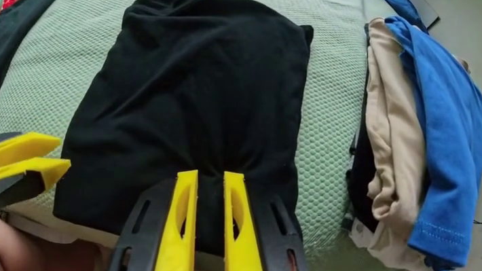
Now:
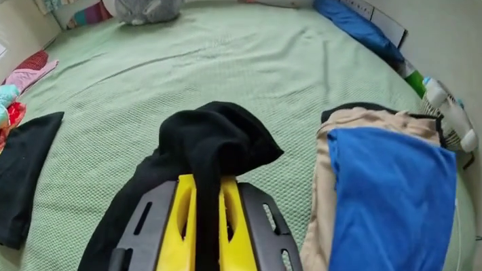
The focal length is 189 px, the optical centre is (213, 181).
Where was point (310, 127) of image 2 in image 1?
[352, 30]
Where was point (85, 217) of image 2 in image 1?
[72, 61]
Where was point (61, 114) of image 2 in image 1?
out of view
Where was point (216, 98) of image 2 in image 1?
out of view
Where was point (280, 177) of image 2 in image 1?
[326, 51]
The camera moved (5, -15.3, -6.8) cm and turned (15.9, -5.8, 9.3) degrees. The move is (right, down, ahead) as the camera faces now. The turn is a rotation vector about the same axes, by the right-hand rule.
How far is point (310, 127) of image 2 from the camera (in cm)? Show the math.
Match in image 1: (352, 30)
Lens distortion: too large to triangulate
Depth by eye ≈ 36.2 cm
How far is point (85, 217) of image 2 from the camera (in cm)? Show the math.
Match in image 1: (72, 61)
Lens distortion: too large to triangulate
Depth by eye ≈ 33.2 cm
